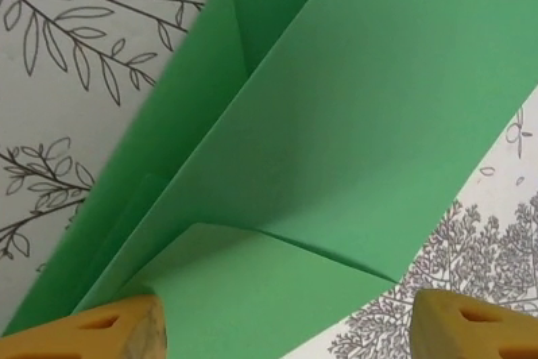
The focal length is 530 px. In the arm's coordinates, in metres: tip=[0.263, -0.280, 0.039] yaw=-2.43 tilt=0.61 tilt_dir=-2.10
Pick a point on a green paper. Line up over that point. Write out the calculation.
Green paper: at (246, 296)
Spot straight below the gripper: (228, 264)
Offset right in the image ≈ 0.005 m
Offset up in the image ≈ -0.011 m
Image right, in the arm's axes = (cos(yaw), sin(yaw)) = (cos(-2.43), sin(-2.43)) = (-0.757, -0.653)
Image up, in the arm's axes = (-sin(yaw), cos(yaw)) = (0.653, -0.757)
Move = offset right × image right + offset up × image up = 0.005 × (-0.757, -0.653) + (-0.011) × (0.653, -0.757) = (-0.011, 0.005) m
Goal = tip + move = (0.263, -0.280) + (-0.011, 0.005) = (0.252, -0.275) m
Distance to move = √((-0.011)² + 0.005²) = 0.012 m
Lined up to begin with (within 0.02 m)? 0.012 < 0.02, so yes
